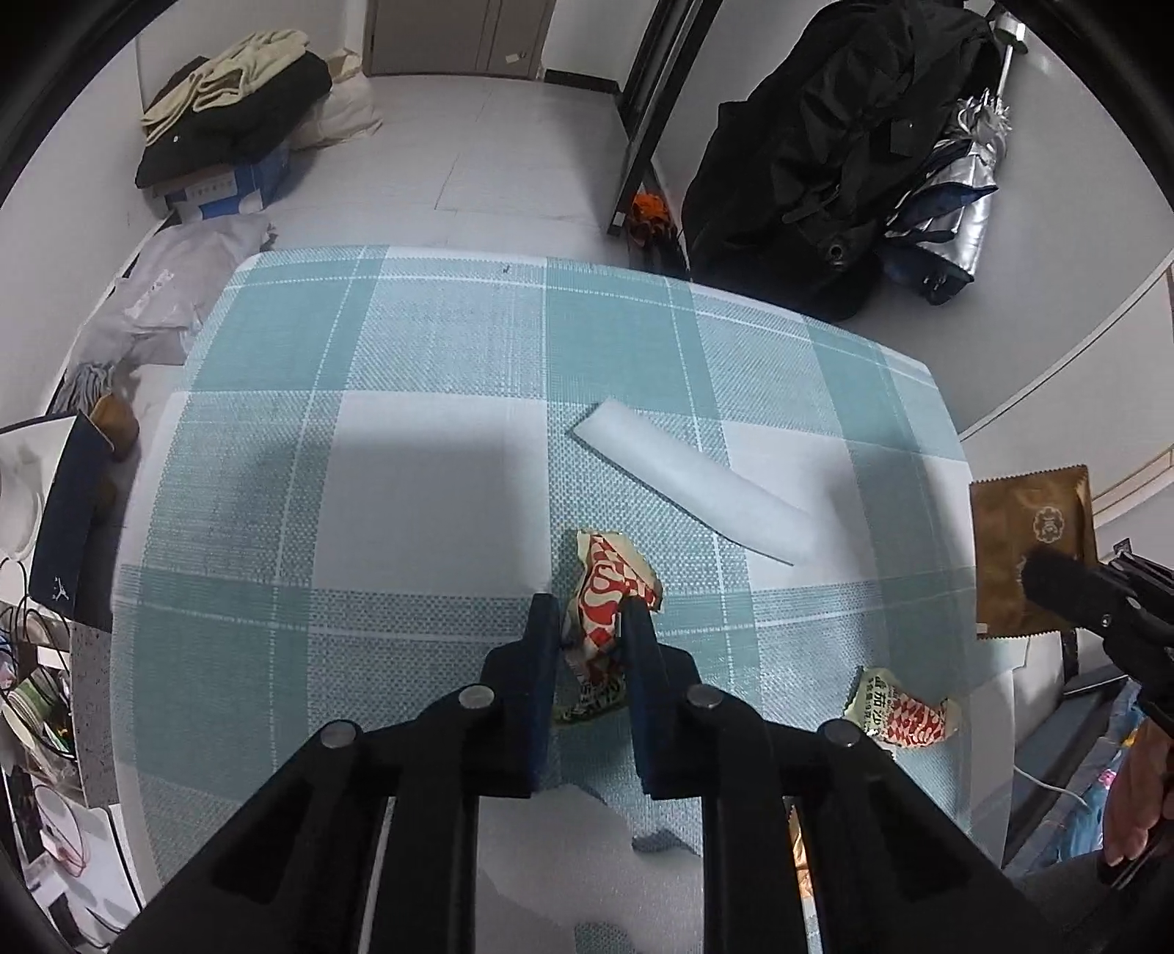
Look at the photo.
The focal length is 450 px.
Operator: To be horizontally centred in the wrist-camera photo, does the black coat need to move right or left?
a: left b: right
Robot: a
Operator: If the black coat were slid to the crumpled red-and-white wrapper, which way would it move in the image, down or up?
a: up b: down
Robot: b
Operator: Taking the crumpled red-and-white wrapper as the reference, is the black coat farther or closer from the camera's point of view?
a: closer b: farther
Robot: b
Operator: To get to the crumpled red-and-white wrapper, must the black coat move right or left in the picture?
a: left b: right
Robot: a
